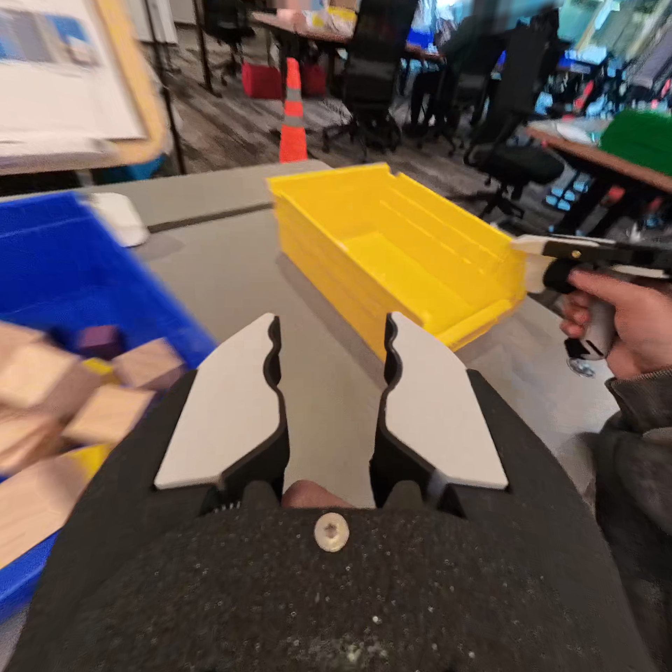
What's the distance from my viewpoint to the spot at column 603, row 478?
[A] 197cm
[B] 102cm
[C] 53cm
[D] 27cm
D

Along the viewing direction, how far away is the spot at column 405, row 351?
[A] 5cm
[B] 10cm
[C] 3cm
B

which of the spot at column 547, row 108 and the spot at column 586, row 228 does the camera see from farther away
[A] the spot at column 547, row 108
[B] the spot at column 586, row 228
A

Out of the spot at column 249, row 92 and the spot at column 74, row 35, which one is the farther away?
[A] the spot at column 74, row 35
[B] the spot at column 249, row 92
B

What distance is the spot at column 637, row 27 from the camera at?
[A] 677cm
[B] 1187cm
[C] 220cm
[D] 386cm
D

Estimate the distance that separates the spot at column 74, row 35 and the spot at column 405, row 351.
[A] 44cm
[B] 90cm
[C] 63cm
A

